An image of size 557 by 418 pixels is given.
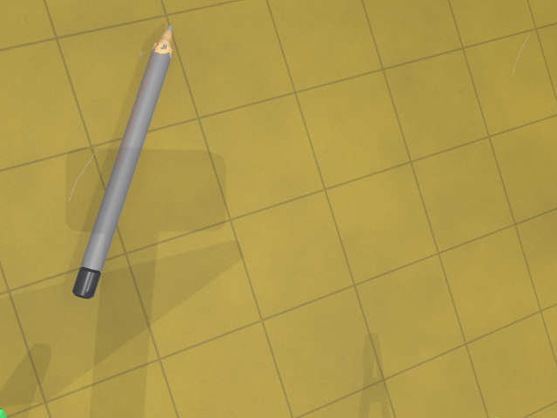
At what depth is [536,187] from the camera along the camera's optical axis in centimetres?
21.2

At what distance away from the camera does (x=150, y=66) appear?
161 millimetres

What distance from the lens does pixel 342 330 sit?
18.4cm

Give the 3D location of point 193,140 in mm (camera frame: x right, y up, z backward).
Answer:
(-32, 25, -171)

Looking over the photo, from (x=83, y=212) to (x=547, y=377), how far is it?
206 mm

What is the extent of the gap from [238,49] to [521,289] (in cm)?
15.8

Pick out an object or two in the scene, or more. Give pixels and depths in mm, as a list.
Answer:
- pen [124, 167]: 157 mm

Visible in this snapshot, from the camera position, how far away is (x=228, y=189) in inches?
6.84

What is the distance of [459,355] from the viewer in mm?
198

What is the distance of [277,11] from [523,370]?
0.183m

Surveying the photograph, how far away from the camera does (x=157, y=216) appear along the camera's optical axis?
6.54 inches

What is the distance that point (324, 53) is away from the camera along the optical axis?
0.187 metres

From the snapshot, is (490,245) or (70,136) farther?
(490,245)

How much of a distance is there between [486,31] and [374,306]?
0.130m

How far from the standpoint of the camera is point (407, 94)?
197 mm

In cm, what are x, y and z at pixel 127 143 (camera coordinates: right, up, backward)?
(-5.2, 2.3, -15.7)

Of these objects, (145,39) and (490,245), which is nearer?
(145,39)
